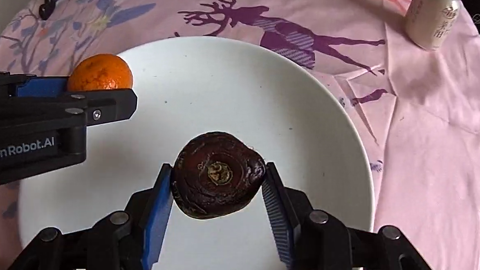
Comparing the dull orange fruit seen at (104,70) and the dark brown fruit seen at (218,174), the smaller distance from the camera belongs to the dark brown fruit.
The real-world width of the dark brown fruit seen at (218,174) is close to 3.7 centimetres.
